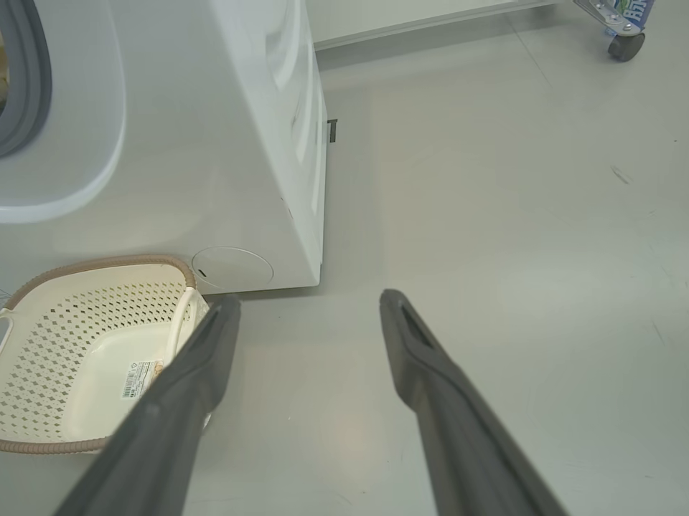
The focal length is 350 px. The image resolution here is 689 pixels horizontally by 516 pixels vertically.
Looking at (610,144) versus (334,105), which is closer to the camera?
(610,144)

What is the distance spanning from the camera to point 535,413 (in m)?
0.393

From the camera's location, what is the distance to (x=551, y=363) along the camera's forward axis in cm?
42.2

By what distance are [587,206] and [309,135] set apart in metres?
0.417

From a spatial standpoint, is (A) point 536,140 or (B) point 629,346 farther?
(A) point 536,140

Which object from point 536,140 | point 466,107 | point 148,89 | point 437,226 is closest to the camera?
point 148,89

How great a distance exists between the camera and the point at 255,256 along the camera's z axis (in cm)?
43.8

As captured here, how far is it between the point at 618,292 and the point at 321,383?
38.3 centimetres

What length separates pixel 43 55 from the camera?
0.247 metres

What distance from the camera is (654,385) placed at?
15.51 inches

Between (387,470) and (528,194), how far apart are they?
1.456 ft

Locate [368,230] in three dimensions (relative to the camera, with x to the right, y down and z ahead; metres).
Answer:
(0.039, -0.043, 0.575)

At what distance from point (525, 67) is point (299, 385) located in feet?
2.547

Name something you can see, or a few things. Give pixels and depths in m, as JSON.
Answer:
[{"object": "basket", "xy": [67, 330], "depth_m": 0.486}, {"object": "caster wheel", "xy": [626, 44], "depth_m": 0.705}, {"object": "washing machine", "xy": [226, 178], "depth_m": 0.331}]

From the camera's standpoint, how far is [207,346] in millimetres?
83

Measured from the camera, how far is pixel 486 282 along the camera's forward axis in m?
0.493

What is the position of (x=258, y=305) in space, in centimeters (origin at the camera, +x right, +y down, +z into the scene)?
(-12.8, 7.2, 52.3)

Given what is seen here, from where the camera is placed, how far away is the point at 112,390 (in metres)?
0.477
